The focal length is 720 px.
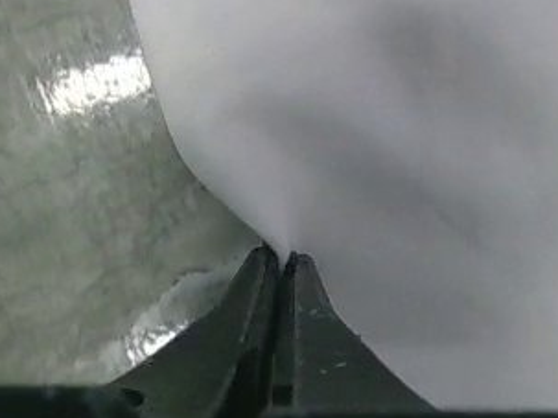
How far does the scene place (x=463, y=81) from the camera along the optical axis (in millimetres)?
139

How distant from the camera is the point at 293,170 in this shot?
0.15 meters

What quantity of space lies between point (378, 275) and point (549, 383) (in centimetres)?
4.6

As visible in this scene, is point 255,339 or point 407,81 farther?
point 407,81

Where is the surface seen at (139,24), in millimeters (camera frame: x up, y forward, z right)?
(36, 141, -27)

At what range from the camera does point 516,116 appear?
0.461 feet

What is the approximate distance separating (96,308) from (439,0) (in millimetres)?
96

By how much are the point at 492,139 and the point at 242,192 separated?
0.05 meters

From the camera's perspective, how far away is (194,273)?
0.15 meters

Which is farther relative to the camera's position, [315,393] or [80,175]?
[80,175]

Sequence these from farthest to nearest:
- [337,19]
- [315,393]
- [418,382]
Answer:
[418,382]
[337,19]
[315,393]

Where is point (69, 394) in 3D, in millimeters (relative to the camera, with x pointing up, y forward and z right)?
(-9, 35, -10)

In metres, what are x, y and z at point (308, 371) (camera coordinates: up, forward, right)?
(-0.019, 0.086, 0.004)

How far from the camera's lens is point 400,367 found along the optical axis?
15.7 centimetres

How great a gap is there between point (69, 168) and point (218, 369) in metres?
0.08

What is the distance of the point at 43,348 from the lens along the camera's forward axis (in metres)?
0.16

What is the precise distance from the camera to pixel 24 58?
144 millimetres

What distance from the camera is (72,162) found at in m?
0.15

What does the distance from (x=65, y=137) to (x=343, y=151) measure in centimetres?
5.7

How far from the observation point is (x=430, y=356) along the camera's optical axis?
6.14 inches

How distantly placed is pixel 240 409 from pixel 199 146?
0.263 feet

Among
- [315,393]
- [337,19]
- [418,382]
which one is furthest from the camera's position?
[418,382]

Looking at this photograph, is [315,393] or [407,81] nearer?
[315,393]
